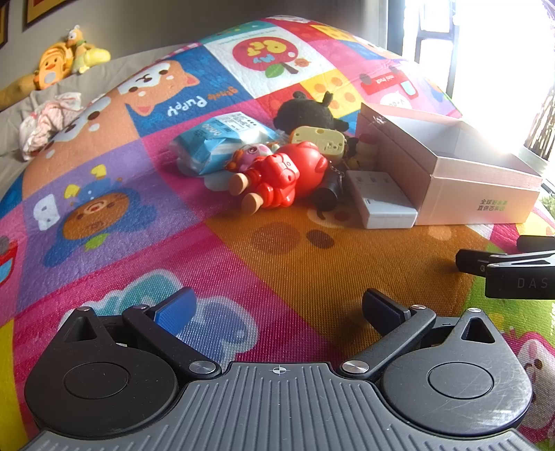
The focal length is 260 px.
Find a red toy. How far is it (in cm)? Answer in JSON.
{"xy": [284, 174], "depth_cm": 20.0}
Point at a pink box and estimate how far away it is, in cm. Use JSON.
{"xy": [453, 176], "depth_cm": 18.1}
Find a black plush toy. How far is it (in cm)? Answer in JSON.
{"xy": [299, 111], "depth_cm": 29.9}
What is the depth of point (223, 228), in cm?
20.9
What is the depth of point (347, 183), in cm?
24.9
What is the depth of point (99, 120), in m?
0.297
